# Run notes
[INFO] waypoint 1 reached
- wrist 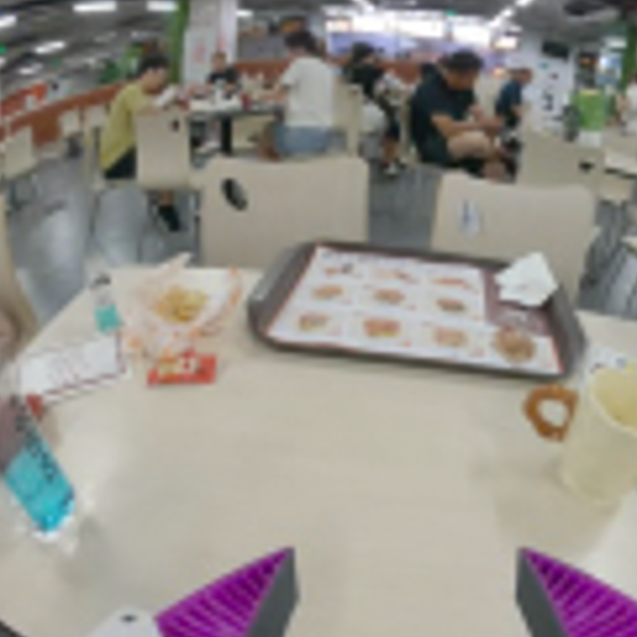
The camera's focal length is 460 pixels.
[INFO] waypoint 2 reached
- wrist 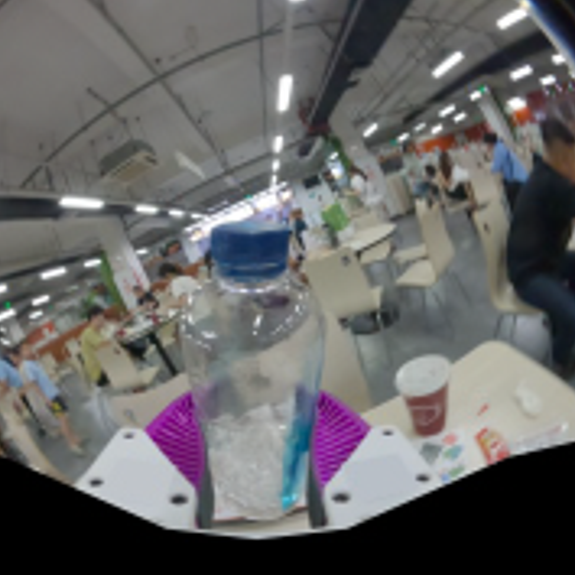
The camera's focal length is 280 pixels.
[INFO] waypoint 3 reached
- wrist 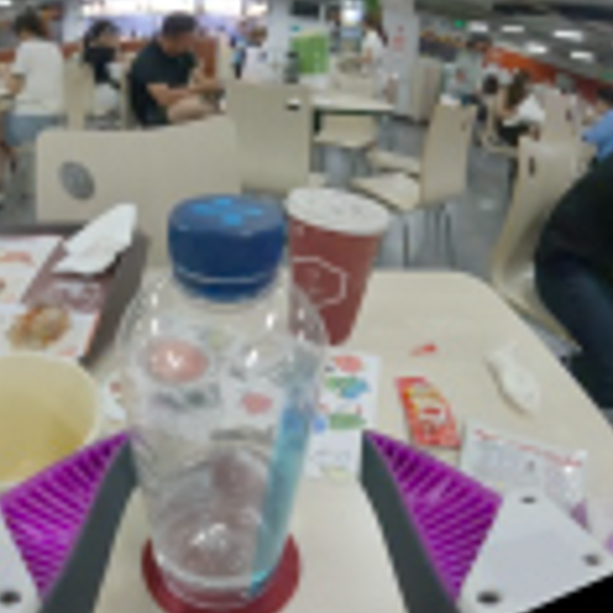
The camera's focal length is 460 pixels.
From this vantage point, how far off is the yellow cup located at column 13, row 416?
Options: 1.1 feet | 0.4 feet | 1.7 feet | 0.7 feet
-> 0.7 feet
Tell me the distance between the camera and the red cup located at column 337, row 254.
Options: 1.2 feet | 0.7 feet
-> 1.2 feet
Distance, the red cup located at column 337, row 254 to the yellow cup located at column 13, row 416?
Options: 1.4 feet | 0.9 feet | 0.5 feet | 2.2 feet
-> 0.9 feet
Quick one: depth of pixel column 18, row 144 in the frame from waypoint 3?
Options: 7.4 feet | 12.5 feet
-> 7.4 feet
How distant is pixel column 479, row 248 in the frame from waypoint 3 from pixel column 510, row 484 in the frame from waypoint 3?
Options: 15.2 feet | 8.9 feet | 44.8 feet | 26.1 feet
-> 8.9 feet
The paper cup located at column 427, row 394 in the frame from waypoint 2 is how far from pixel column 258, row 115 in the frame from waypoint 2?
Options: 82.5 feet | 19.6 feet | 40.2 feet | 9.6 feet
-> 19.6 feet
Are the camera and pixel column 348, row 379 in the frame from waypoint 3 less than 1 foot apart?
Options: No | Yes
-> No
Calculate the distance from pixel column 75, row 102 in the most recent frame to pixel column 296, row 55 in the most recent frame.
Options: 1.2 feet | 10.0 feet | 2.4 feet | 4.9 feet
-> 4.9 feet
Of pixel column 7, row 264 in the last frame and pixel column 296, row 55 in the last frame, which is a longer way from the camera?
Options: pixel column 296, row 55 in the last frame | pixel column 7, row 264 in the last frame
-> pixel column 296, row 55 in the last frame
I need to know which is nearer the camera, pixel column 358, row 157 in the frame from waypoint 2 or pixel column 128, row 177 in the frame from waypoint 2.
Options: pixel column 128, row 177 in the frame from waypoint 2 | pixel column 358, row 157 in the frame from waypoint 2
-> pixel column 128, row 177 in the frame from waypoint 2
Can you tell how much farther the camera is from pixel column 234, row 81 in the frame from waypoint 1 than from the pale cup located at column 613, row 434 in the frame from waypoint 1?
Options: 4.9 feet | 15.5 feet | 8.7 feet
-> 15.5 feet
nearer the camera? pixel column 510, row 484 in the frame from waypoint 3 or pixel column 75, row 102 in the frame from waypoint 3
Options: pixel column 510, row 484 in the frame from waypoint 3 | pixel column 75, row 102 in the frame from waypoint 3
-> pixel column 510, row 484 in the frame from waypoint 3
